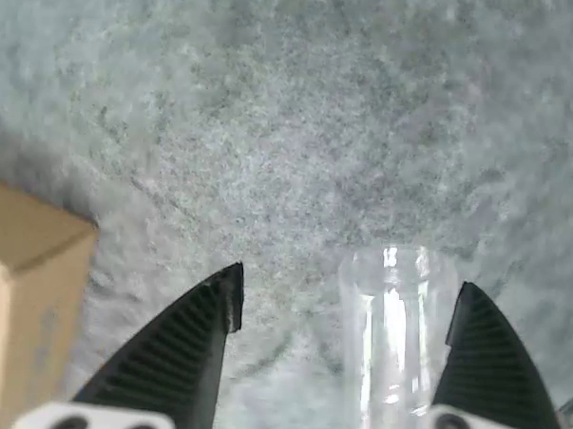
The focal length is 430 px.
Query: So how far away from us is point [478, 374] in this picture in cm? A rough figure will do.
Result: 9 centimetres
Query: Which has more distance from the camera: point [13, 229] or point [551, 139]?
Result: point [13, 229]
Query: Determine whether point [513, 175] or point [160, 168] is closer to the camera.
Result: point [513, 175]
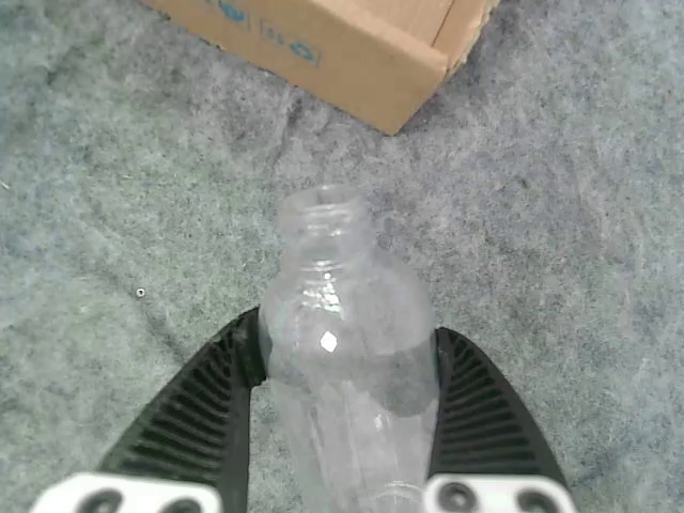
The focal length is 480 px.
Query: So how far away from us is point [408, 168] in this picture in cm? A rough figure will do.
Result: 18 centimetres
Query: Which has more distance from the camera: point [574, 98] or point [232, 371]?
Result: point [574, 98]
Query: Determine whether point [33, 37] or point [302, 291] is closer to the camera.
Result: point [302, 291]
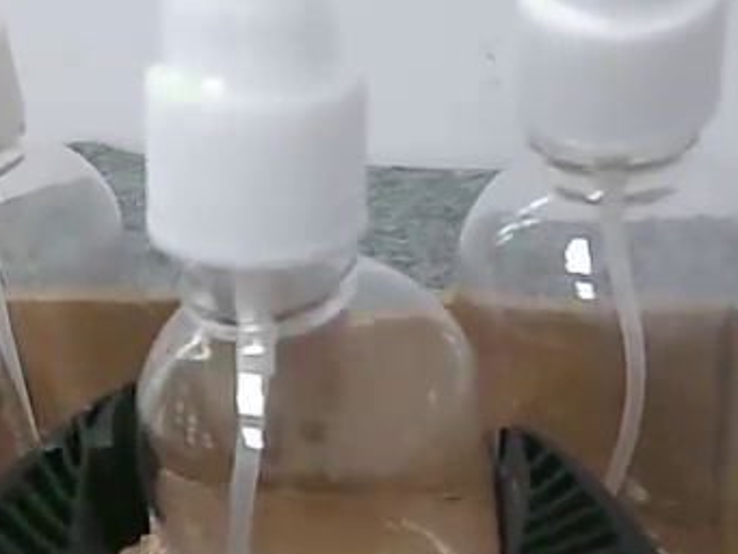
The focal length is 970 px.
Query: So how far away from us is point [407, 104] in this picture in cm? A rough figure will do.
Result: 34 centimetres
Query: Which has more distance from the camera: point [594, 485] or point [604, 464]?
Result: point [604, 464]
Query: Determine whether point [37, 552] or point [135, 317] is closer to the camera.
Result: point [37, 552]
